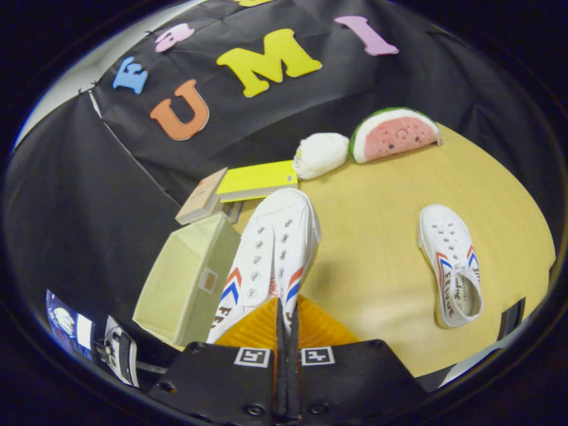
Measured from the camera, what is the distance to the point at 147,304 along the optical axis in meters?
0.272

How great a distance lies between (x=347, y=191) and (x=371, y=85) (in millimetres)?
584

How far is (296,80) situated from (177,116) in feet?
1.926

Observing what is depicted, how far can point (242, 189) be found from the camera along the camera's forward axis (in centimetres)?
58.7

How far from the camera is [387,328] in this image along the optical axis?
0.641 ft

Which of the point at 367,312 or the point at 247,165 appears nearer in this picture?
the point at 367,312

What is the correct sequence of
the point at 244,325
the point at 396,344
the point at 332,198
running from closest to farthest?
the point at 244,325 < the point at 396,344 < the point at 332,198

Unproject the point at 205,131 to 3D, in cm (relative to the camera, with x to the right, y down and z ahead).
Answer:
(-37.7, -44.6, 77.4)

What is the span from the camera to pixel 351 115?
26.36 inches

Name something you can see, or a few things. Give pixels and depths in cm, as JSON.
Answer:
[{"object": "pale fabric storage box", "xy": [181, 284], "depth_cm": 37.0}, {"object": "wooden table", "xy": [371, 236], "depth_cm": 34.0}, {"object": "white canvas shoe", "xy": [273, 248], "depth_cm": 15.5}]

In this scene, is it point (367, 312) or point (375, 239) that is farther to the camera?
point (375, 239)

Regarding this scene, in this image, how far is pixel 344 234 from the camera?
1.260 feet

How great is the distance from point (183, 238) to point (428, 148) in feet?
2.411

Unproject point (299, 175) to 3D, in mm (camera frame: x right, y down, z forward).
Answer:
(50, -138, 600)

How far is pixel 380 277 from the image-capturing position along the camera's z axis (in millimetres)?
269

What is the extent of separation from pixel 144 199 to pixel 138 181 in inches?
5.16

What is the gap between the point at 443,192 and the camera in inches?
11.87

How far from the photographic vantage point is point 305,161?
563 mm
